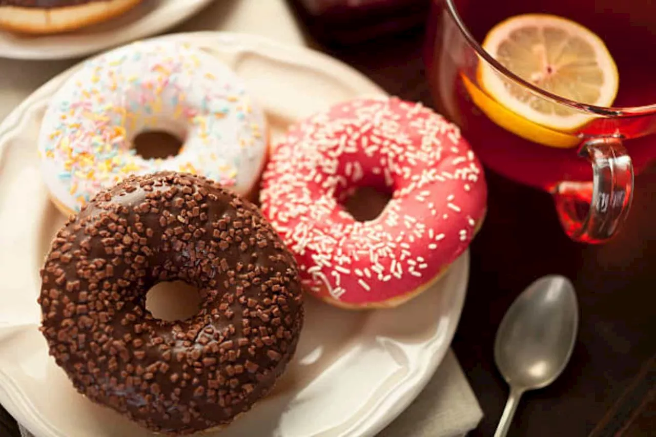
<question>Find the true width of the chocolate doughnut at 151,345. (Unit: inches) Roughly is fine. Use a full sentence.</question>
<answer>The estimated width of the chocolate doughnut at 151,345 is 4 in.</answer>
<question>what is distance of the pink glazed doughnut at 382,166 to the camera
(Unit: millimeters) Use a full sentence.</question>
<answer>In camera coordinates, the pink glazed doughnut at 382,166 has a depth of 451 mm.</answer>
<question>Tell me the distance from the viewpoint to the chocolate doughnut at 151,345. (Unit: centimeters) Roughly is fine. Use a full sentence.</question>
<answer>The camera sees the chocolate doughnut at 151,345 at a depth of 39 cm.</answer>
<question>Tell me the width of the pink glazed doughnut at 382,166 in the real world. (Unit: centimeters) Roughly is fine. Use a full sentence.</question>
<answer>The pink glazed doughnut at 382,166 measures 8 cm across.</answer>
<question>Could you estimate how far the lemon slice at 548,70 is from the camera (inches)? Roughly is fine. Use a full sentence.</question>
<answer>The lemon slice at 548,70 appears at a camera distance of 18 in.</answer>
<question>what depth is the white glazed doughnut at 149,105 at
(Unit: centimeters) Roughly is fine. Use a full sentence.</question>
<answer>Along the camera's viewing axis, the white glazed doughnut at 149,105 is 44 cm out.</answer>
